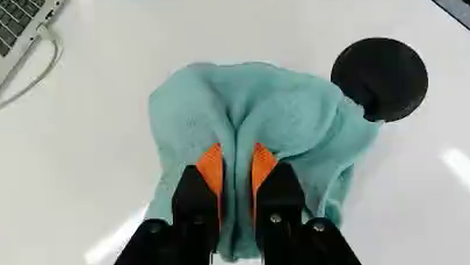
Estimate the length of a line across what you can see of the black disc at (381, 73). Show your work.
Actual span ≈ 8.6 cm
Edges: (354, 44), (413, 109)
Span in the image = √((413 − 354)² + (109 − 44)²) = 88 px
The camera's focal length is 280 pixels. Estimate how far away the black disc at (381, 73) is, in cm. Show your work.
Distance = focal length × actual span / span in the image = 280 × 8.6 / 88 = 27.4 cm
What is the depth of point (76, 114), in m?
0.356
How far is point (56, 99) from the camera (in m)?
0.369
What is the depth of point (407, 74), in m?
0.271
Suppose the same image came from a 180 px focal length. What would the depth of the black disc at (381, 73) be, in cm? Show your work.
Distance = focal length × actual span / span in the image = 180 × 8.6 / 88 = 17.6 cm
